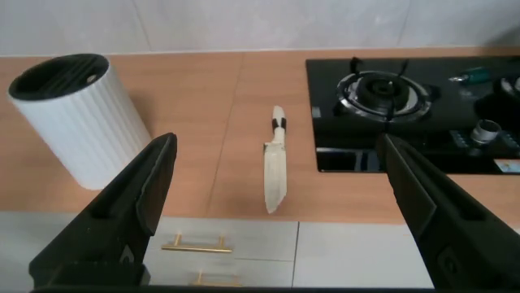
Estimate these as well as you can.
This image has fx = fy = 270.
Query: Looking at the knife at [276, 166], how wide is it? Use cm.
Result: Roughly 4.0 cm.
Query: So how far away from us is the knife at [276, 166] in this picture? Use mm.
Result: Depth: 450 mm.
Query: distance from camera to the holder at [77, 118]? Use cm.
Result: It's about 38.6 cm away.
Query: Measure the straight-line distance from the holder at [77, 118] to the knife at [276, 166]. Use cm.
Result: About 31.1 cm, straight-line.
